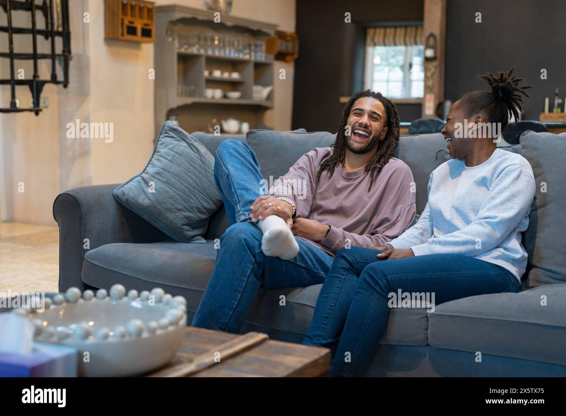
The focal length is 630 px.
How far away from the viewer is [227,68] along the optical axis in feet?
22.2

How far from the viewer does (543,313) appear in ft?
5.73

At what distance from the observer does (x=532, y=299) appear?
1.80 meters

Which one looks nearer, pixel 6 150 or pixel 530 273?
pixel 530 273

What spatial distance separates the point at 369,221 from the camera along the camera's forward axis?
2.32 meters

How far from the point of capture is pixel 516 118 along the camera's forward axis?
7.54 ft

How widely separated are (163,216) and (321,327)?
1029mm

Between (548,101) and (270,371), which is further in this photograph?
(548,101)

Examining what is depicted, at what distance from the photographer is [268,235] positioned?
182cm

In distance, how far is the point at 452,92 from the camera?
22.7 ft

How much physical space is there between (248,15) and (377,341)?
18.9ft

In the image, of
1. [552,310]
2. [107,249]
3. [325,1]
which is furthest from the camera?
[325,1]

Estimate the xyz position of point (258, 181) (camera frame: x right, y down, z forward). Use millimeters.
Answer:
(-89, -97, 2299)

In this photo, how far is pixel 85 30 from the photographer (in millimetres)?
5117

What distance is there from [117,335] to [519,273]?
4.47 feet

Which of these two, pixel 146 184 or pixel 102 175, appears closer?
pixel 146 184

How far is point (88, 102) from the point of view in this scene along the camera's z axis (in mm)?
5199

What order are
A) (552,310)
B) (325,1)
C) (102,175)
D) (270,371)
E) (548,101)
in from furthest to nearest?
(325,1)
(548,101)
(102,175)
(552,310)
(270,371)

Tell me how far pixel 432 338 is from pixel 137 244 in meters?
1.29

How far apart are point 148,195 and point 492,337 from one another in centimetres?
146

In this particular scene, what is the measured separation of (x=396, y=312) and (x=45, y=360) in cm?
111

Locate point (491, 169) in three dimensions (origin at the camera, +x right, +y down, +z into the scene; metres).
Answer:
(0.68, -0.12, 2.05)

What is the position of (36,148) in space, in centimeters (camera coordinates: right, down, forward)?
(-218, -53, 562)
